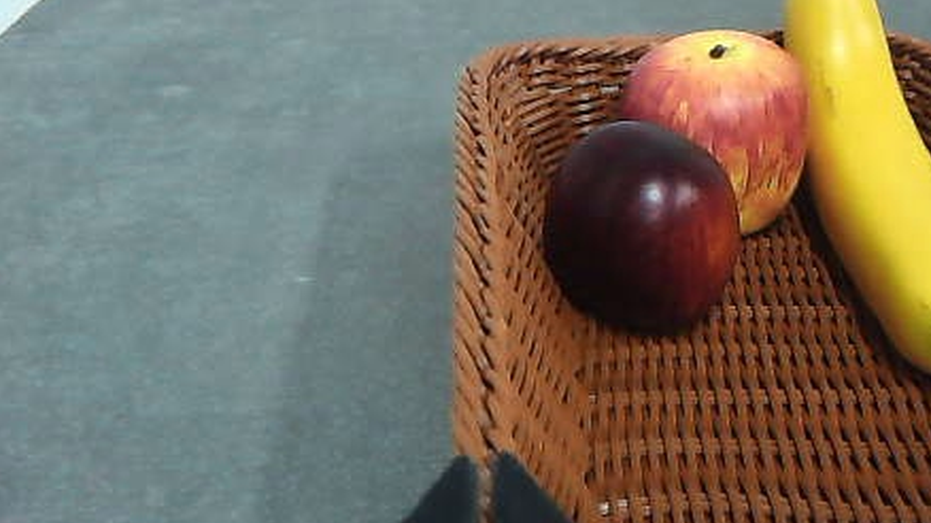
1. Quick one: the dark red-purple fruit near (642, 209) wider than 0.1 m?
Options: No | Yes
No
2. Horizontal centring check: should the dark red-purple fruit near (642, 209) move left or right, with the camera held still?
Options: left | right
left
